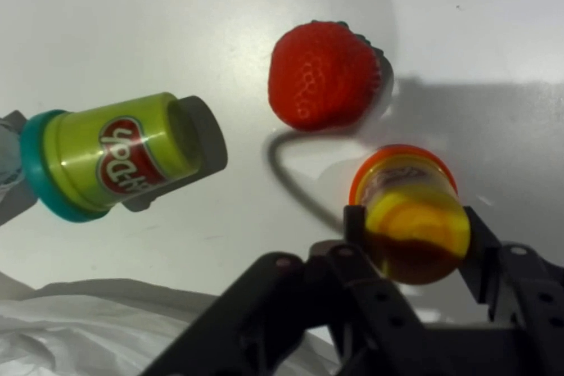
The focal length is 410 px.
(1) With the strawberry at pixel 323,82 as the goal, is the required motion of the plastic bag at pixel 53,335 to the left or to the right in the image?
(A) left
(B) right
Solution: (B)
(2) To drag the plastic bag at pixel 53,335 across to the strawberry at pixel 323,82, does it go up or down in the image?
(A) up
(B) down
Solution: (A)
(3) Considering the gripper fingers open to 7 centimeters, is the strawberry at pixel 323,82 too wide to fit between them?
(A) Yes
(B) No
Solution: (B)
